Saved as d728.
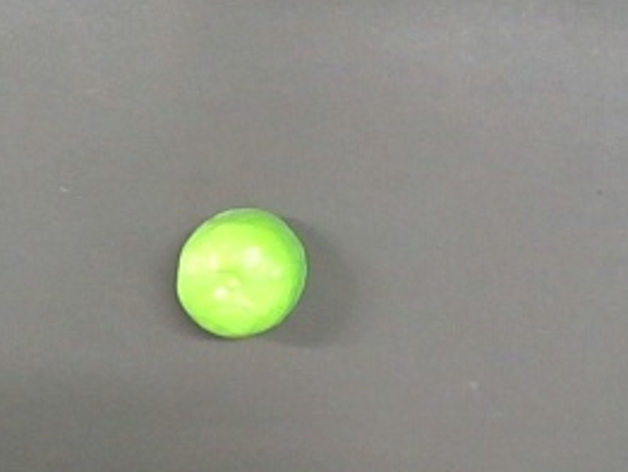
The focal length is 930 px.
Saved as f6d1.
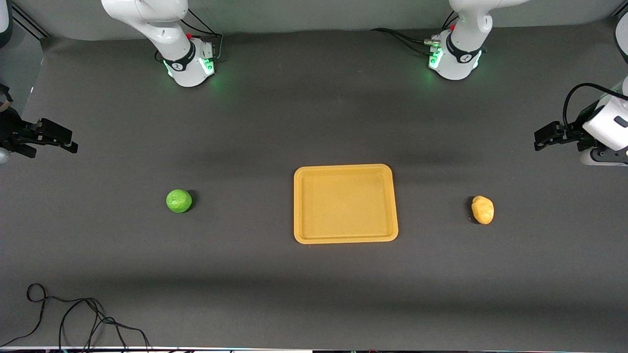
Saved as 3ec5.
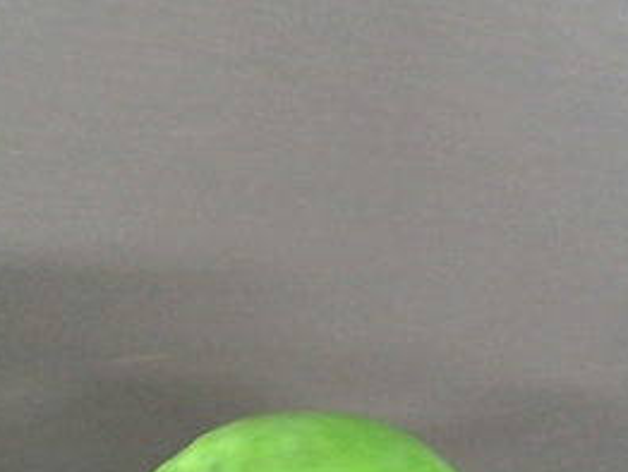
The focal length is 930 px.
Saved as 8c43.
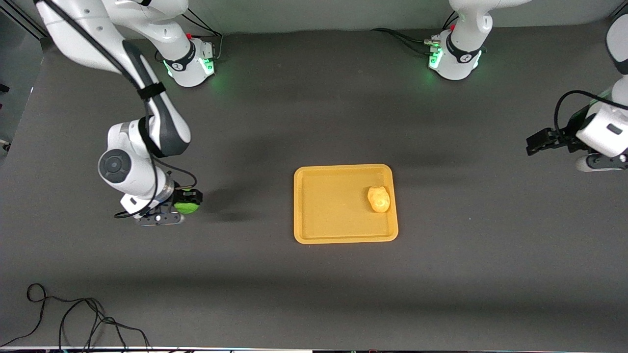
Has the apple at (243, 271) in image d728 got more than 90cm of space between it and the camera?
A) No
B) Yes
A

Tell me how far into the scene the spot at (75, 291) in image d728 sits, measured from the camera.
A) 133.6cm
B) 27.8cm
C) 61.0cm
C

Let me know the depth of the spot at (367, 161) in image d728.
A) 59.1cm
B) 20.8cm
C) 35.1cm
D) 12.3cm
A

